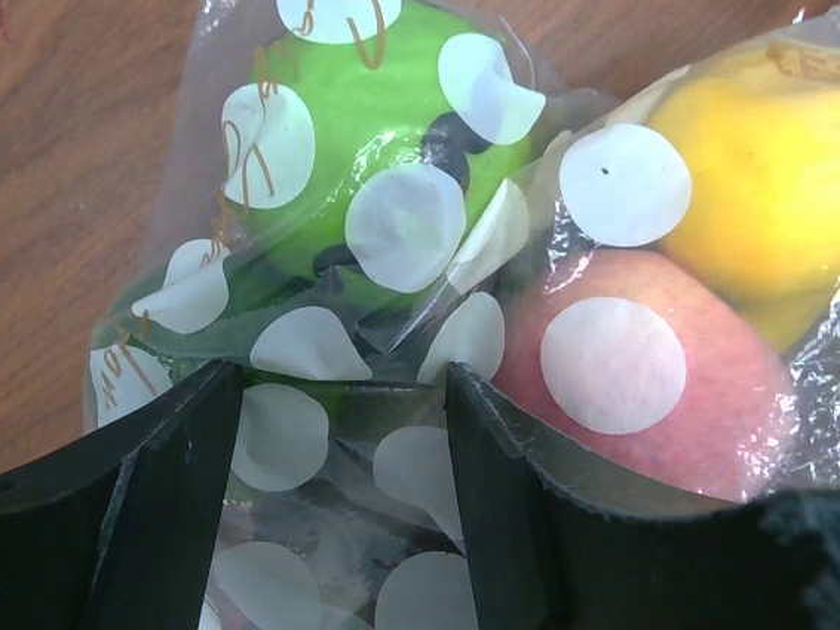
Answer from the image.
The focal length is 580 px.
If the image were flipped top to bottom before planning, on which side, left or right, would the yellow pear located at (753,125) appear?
right
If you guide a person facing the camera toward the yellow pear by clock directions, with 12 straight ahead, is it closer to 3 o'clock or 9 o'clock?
9 o'clock
